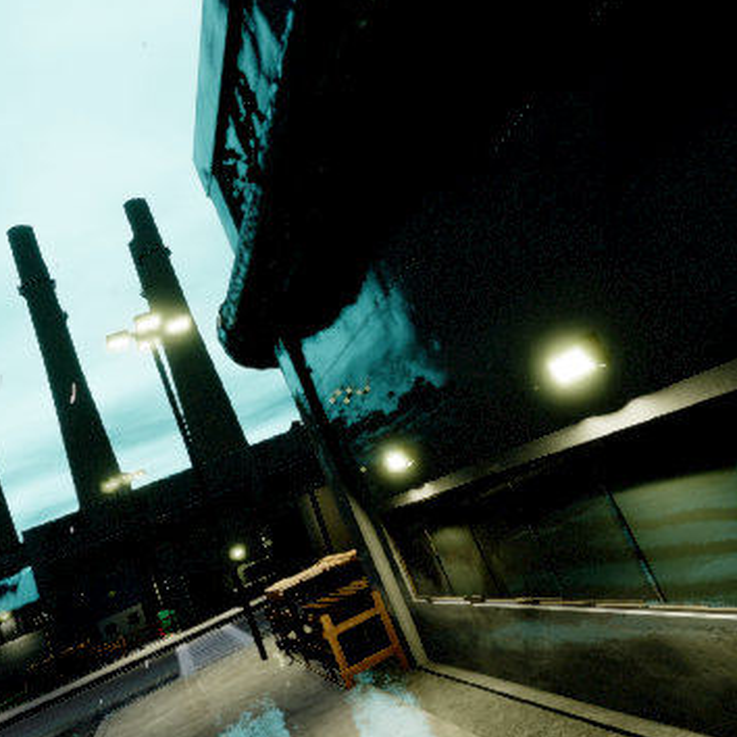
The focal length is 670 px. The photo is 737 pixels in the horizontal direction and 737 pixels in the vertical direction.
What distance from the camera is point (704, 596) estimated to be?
5511 mm

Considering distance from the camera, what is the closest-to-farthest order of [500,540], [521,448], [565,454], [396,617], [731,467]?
[731,467]
[565,454]
[521,448]
[500,540]
[396,617]

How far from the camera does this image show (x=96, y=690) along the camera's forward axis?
31.2 metres

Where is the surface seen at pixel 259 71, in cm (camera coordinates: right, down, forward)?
(-169, -455, 981)

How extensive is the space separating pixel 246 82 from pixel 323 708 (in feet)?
33.3

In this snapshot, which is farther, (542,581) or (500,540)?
(500,540)

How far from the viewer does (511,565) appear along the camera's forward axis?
8.19m

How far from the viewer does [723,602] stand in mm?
5358

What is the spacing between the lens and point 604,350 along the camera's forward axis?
17.5 ft

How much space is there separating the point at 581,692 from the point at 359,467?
5144 mm

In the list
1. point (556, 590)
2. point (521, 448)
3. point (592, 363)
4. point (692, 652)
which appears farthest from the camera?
point (556, 590)

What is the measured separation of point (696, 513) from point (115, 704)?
79.7 ft

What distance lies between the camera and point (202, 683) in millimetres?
18453

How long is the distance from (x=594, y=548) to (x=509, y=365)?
1888 mm

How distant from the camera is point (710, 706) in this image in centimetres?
570

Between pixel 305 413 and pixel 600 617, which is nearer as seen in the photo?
pixel 600 617

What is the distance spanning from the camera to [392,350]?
885cm

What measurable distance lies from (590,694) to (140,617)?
4548cm

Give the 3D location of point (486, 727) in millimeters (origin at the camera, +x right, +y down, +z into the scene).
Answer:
(1316, 4099, 8081)

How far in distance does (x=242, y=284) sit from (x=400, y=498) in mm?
4041

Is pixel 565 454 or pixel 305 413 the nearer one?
pixel 565 454

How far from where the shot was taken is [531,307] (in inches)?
234

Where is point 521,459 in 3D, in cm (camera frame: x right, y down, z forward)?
(152, 89, 694)
